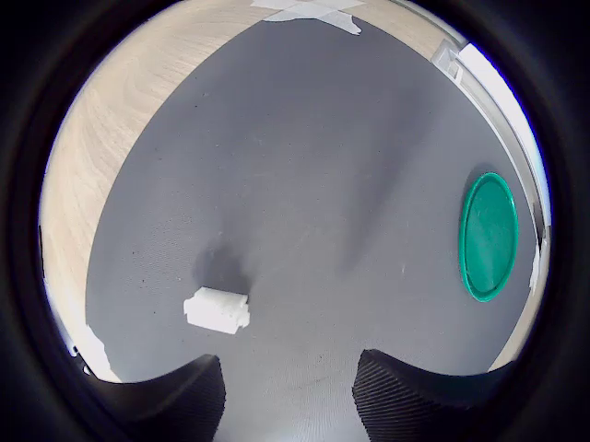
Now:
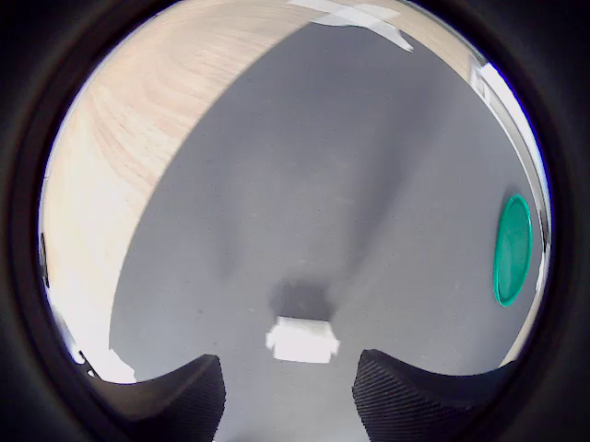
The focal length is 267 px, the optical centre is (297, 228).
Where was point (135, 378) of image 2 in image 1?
[106, 356]
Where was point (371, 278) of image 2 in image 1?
[294, 256]
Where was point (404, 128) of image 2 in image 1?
[336, 105]
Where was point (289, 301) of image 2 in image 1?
[214, 275]
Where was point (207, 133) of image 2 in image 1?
[158, 126]
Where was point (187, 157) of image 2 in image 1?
[142, 147]
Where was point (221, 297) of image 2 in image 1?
[159, 270]
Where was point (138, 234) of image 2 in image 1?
[105, 214]
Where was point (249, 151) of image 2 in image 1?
[186, 138]
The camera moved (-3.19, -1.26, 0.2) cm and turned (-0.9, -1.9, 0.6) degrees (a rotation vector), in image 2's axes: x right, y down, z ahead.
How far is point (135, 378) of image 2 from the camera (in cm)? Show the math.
Match in image 1: (106, 356)
Lens distortion: too large to triangulate
Estimated depth ≈ 12.3 cm
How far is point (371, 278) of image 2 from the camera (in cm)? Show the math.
Match in image 1: (294, 256)
Lens distortion: small
Without the rotation = (294, 256) rotated by (0.9, 1.9, -0.6) degrees = (303, 252)
Parallax in x = 303 − 371 = -68 px
Pixels from centre = 303 − 297 = 6 px
Depth = (focal length × move right − pixels from centre × move ahead) / parallax = (267 × (-3.19) − 6 × 0.2) / (-68) = (-851.73 − 1.2) / (-68) = -852.93 / (-68) = 12.5 cm
